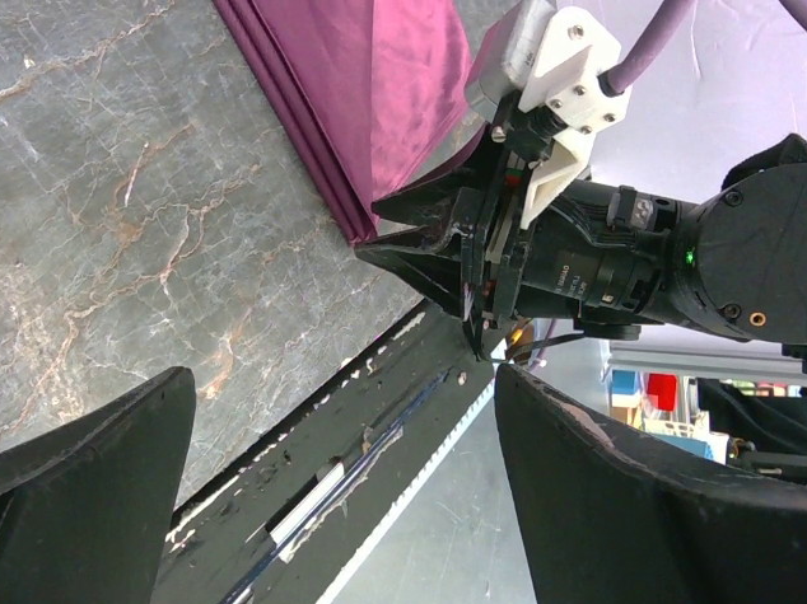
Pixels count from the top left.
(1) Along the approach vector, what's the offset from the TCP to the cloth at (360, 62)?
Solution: 11.3 inches.
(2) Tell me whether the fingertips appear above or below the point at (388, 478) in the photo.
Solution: Above.
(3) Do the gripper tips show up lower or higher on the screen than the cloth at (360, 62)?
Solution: Lower.
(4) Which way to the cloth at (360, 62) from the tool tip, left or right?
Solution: Right.
